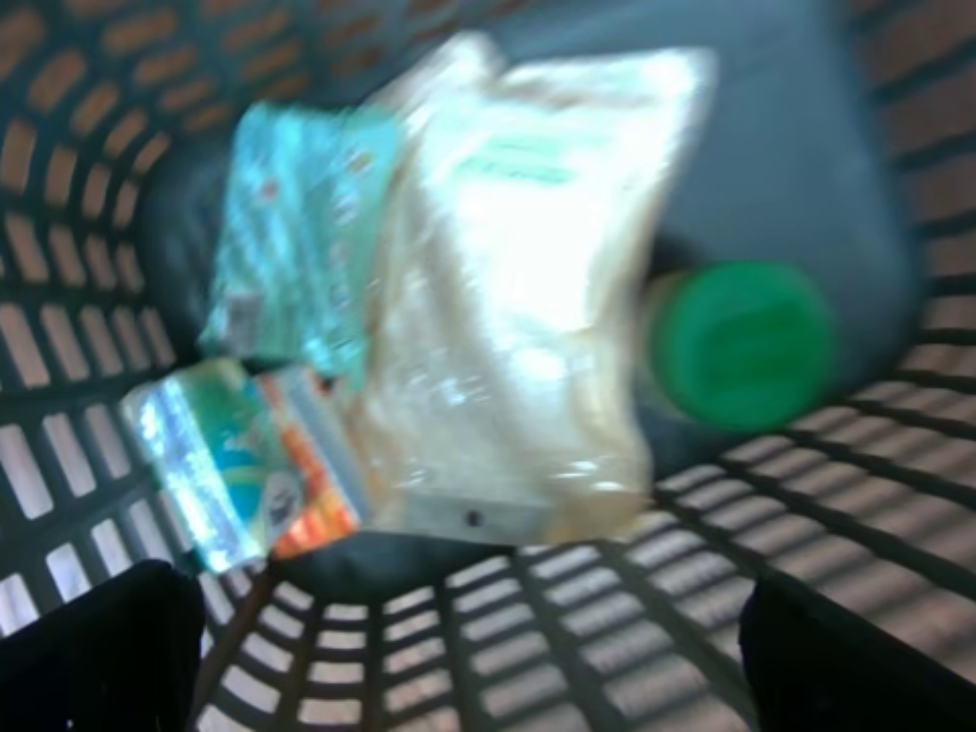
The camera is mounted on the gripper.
Turned upside down, would this picture show the green lid on the gripper's left? Return JSON.
Answer: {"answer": "yes"}
If this photo were rotated a quarter turn anticlockwise, which part would the basket near column 23, row 120 end up in, top or bottom? Return JSON.
Answer: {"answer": "bottom"}
